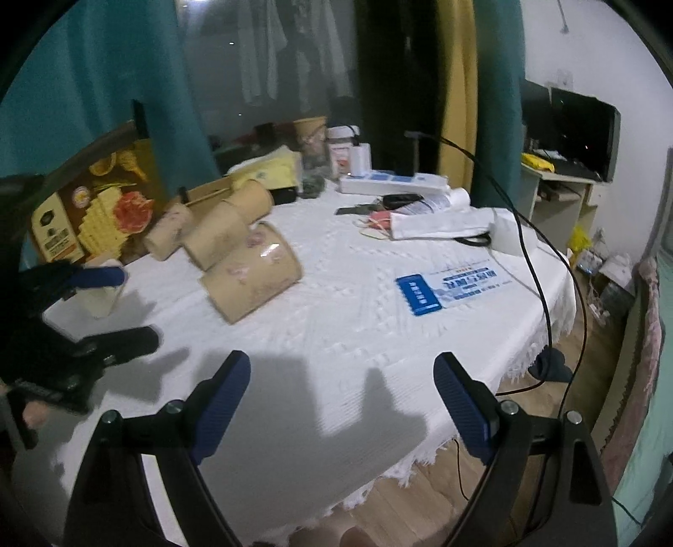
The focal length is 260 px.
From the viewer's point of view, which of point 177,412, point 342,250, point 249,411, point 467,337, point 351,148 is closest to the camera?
point 177,412

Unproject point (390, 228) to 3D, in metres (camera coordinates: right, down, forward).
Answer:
(0.066, -0.070, 0.329)

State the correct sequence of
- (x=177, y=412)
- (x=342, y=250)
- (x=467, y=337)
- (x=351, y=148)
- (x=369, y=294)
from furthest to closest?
(x=351, y=148)
(x=342, y=250)
(x=369, y=294)
(x=467, y=337)
(x=177, y=412)

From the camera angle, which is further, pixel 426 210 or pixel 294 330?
pixel 426 210

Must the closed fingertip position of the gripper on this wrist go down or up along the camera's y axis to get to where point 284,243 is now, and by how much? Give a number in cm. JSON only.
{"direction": "up", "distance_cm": 7.1}

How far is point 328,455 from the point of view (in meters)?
0.137

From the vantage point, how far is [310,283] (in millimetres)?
270

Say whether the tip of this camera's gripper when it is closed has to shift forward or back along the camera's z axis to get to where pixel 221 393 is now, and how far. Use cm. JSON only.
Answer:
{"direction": "back", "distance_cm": 4.7}

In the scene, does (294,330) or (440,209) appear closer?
(294,330)

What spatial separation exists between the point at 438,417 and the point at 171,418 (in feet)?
0.510

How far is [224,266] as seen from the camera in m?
0.213

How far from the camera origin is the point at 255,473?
12.8 cm

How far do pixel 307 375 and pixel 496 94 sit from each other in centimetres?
91.5

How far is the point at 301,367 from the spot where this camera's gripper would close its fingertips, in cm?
7.7

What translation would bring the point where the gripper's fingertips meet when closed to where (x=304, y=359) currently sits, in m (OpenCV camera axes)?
(-0.030, 0.025, 0.069)

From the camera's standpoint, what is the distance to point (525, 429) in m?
0.054

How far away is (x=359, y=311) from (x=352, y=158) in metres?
0.322

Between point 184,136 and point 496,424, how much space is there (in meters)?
0.603

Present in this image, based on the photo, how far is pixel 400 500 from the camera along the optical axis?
0.588m

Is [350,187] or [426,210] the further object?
[350,187]

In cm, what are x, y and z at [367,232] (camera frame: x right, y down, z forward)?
(3.6, -6.6, 33.6)

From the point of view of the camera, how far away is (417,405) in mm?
157

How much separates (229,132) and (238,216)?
1.876 ft

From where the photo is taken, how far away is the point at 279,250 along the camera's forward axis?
0.223 m

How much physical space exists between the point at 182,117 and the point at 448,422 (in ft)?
2.017

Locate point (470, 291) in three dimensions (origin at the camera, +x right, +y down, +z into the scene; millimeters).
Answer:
(127, 9, 229)

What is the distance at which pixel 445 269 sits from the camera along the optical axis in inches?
10.15
